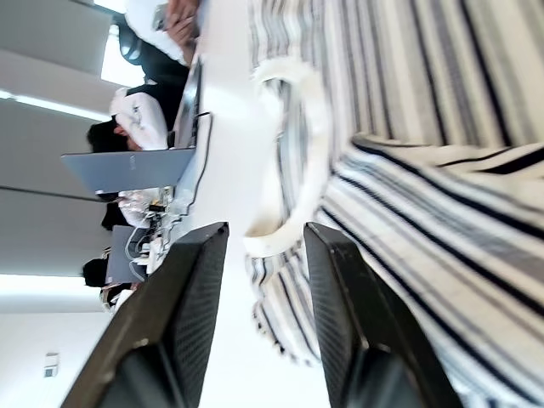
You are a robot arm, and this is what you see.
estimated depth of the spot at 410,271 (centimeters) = 10
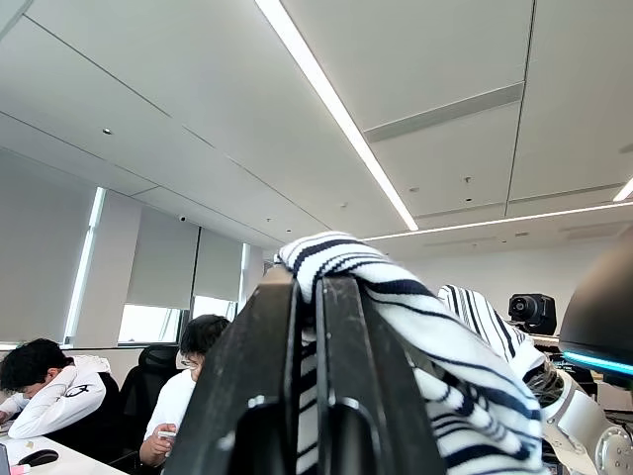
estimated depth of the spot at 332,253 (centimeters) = 9
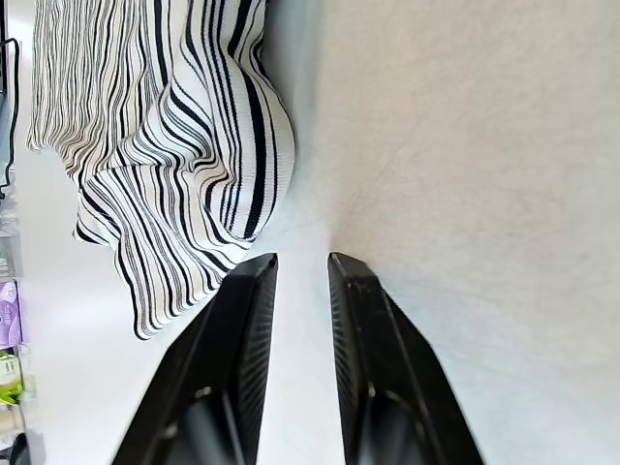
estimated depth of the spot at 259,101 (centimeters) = 10
